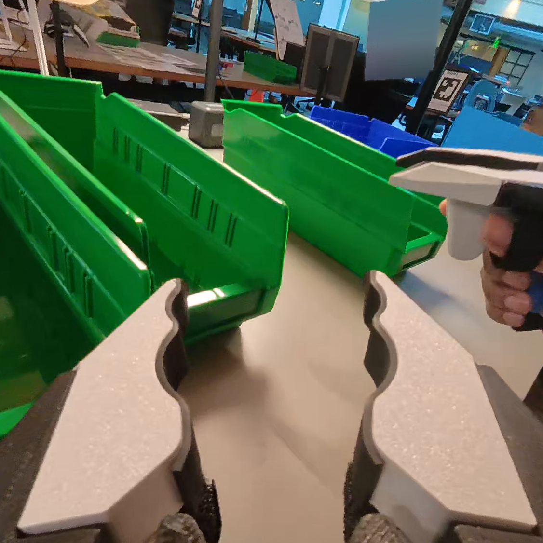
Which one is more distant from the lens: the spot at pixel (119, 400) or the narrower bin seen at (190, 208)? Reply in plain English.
The narrower bin seen at (190, 208), by depth.
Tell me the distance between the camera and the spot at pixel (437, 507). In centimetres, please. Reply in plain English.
5.8 centimetres, roughly.
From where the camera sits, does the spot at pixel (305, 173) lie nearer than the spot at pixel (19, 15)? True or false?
True.
